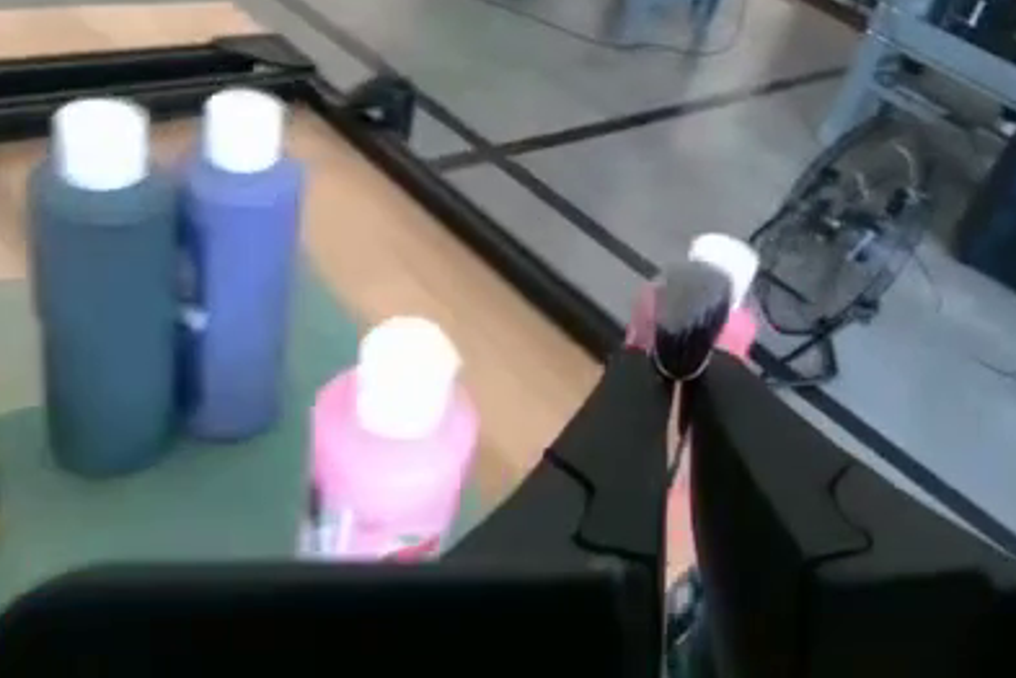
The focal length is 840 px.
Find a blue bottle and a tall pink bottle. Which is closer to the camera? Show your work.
Blue bottle: at (246, 182), depth ≈ 32.4 cm
Tall pink bottle: at (394, 417), depth ≈ 23.7 cm
Depths: 23.7 < 32.4
Answer: tall pink bottle
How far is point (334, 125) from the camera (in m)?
0.649
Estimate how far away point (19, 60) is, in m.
0.567
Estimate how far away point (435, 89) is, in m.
2.635
